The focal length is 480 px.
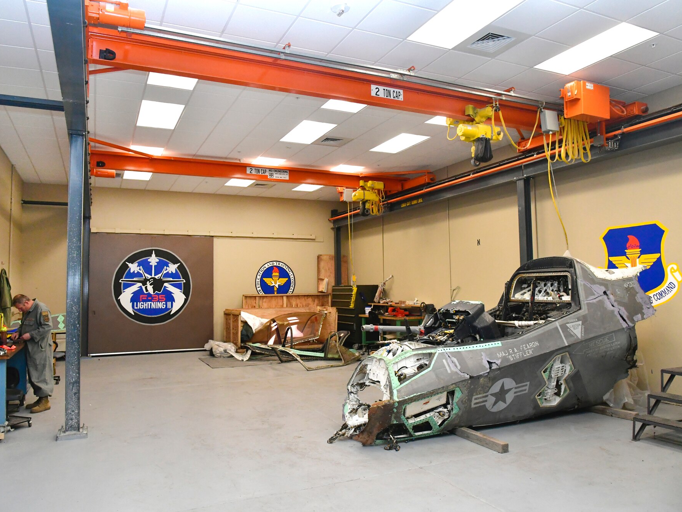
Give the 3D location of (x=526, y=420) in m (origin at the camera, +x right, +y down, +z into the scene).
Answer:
(2.01, 1.79, 5.33)

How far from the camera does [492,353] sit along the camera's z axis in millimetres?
4732

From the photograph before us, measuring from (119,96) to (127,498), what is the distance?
195 inches

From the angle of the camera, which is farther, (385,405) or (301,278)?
(301,278)

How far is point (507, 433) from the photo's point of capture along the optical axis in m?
4.89

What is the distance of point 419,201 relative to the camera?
420 inches

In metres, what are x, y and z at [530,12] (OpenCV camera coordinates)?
(1.76, -2.27, 4.58)

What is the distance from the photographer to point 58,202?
1129cm

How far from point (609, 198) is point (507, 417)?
4042mm

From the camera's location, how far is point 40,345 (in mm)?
5870

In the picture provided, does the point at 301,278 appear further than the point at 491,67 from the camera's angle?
Yes

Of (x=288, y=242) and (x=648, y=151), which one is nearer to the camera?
(x=648, y=151)

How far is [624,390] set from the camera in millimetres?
5828

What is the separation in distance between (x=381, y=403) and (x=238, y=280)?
29.4ft

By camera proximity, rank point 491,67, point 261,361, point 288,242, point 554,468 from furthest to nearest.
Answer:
1. point 288,242
2. point 261,361
3. point 491,67
4. point 554,468

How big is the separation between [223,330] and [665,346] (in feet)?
30.8

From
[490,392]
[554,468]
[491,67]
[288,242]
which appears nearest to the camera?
[554,468]

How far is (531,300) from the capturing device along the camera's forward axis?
6153 mm

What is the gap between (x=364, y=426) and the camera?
4.50m

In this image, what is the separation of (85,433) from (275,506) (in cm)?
268

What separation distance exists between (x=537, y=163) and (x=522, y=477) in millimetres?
5409

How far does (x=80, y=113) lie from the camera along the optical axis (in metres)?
4.66

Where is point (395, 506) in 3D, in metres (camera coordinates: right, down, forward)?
(0.36, 1.70, 3.29)
